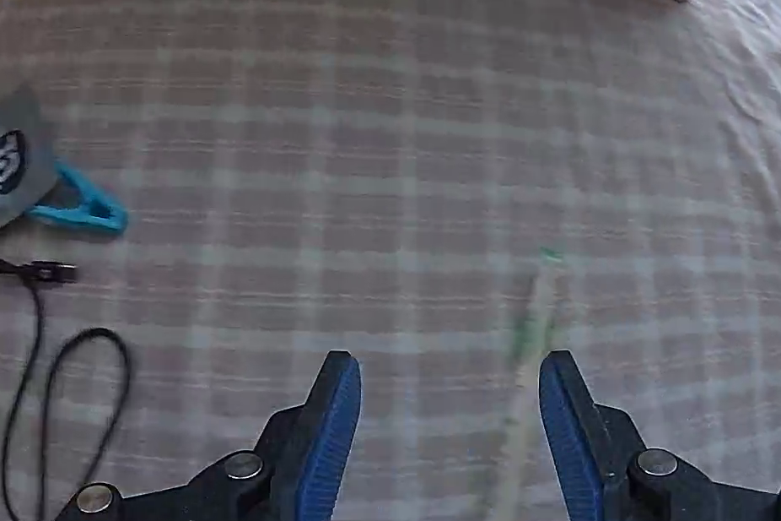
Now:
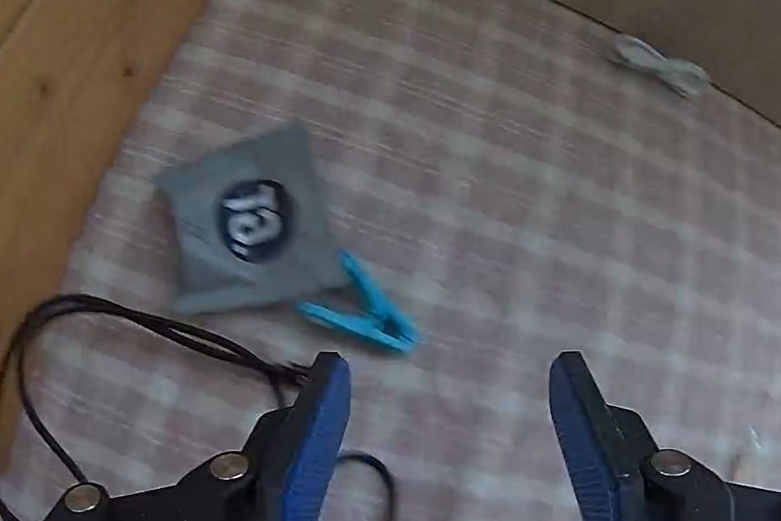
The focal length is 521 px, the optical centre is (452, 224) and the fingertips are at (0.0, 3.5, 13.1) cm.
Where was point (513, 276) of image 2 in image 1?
[209, 146]
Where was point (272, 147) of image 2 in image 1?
[12, 106]
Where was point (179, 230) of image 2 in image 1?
out of view
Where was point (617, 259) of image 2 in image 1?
[318, 108]
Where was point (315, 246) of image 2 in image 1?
[41, 166]
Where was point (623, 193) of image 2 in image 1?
[323, 51]
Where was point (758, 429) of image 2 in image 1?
[556, 246]
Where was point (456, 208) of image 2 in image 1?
[157, 107]
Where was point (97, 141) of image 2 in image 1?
out of view
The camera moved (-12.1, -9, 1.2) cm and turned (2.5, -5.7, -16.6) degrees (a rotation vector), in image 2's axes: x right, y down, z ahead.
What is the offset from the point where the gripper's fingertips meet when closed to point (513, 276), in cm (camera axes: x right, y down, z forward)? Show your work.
In image 1: (209, 146)
Lens distortion: too large to triangulate
Depth by eye ≈ 26.3 cm
Right of the camera = (x - centre x) × depth / focal length = (513 - 452) × 26.3 / 521 = 3.1 cm
Down from the camera = (y - centre y) × depth / focal length = (276 - 224) × 26.3 / 521 = 2.6 cm
From the fingertips = (right, down, depth) - fingertips = (3.1, 2.6, 26.3) - (0.0, 3.5, 13.1) = (3.1, -0.9, 13.2) cm
Between the fingers? no
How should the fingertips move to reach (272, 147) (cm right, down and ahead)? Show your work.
In image 1: (12, 106)
Lens distortion: too large to triangulate
Depth by eye ≈ 23.6 cm
Right of the camera ≈ -8.5 cm
Down from the camera ≈ -3.7 cm
From the fingertips = (right, down, depth) - fingertips = (-8.5, -3.7, 23.6) - (0.0, 3.5, 13.1) = (-8.5, -7.2, 10.5) cm
Between the fingers? no
